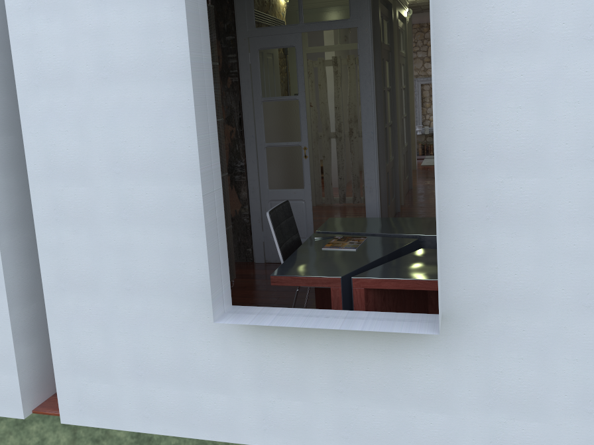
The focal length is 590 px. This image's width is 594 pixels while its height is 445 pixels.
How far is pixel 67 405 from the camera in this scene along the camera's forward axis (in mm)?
3166

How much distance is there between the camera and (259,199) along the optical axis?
570 cm

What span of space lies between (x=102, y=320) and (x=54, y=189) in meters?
0.69

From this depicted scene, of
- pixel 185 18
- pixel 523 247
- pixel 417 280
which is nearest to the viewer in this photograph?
pixel 523 247

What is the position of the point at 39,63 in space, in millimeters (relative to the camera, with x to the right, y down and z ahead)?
(-1228, -760, 2756)

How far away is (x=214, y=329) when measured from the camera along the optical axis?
111 inches

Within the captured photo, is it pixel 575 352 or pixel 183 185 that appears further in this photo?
pixel 183 185

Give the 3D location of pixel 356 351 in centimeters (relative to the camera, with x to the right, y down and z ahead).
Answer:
(26, 57, 263)

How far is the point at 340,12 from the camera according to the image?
5103 millimetres

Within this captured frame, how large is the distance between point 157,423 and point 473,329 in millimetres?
1638

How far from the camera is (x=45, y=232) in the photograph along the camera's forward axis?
9.72 ft

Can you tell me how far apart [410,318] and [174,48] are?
1.55 m

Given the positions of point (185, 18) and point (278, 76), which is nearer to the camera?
point (185, 18)

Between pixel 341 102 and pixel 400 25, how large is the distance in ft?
4.78

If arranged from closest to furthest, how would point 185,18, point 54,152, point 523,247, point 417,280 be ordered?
point 523,247 < point 185,18 < point 54,152 < point 417,280

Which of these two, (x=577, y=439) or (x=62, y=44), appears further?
(x=62, y=44)

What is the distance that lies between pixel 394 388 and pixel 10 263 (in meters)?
2.08

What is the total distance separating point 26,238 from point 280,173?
9.07 ft

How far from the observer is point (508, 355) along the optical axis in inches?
96.4

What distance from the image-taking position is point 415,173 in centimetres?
1107

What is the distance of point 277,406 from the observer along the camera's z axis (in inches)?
111

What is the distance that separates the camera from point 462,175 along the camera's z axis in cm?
233

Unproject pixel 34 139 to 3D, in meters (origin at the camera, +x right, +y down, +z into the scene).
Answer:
(-1.28, -0.41, 2.86)
